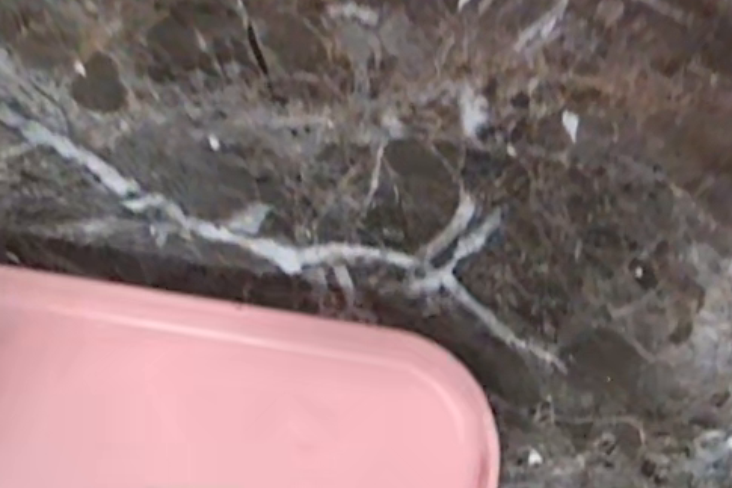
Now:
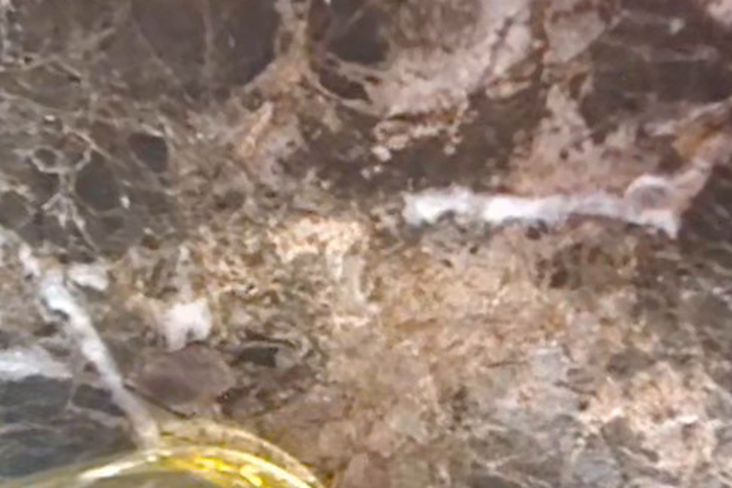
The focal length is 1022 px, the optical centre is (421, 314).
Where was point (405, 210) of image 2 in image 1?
out of view
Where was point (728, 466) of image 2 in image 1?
out of view
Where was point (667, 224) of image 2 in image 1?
out of view
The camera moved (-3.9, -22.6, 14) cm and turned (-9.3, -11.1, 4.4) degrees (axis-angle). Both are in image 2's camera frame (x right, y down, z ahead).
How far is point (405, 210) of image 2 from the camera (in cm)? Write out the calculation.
Match in image 1: out of view, so can't triangulate
Depth ≈ 16.1 cm
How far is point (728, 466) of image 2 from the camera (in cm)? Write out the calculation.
Match in image 1: out of view, so can't triangulate
Depth ≈ 15.6 cm
